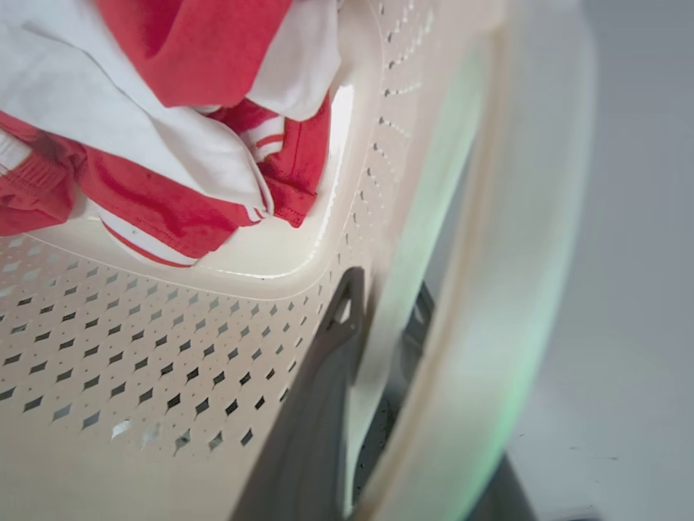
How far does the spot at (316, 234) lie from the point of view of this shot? 24.5 centimeters or so.
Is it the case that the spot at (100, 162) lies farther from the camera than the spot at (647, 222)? No
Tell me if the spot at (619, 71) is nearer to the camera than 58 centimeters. Yes
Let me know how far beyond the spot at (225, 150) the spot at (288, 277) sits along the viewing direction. The spot at (288, 277) is farther by 7.4 centimeters.
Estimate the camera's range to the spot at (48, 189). I'd say 20.4 centimeters.
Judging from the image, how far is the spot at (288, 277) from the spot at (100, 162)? About 12.7 centimeters, straight-line.
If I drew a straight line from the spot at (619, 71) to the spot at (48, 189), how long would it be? 42.7 centimeters
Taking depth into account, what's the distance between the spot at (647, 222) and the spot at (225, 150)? About 38.8 centimeters apart.
